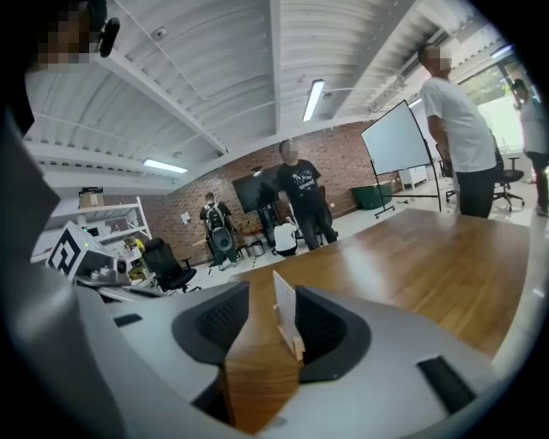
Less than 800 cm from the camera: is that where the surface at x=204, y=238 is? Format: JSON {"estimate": true}
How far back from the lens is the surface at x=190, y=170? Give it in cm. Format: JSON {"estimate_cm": 325.1}
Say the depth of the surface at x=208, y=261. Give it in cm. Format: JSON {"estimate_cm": 354.1}
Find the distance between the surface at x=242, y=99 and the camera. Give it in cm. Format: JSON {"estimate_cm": 174.3}
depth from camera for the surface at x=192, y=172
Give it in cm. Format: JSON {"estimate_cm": 325.5}
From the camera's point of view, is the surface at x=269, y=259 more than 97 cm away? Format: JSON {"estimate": true}
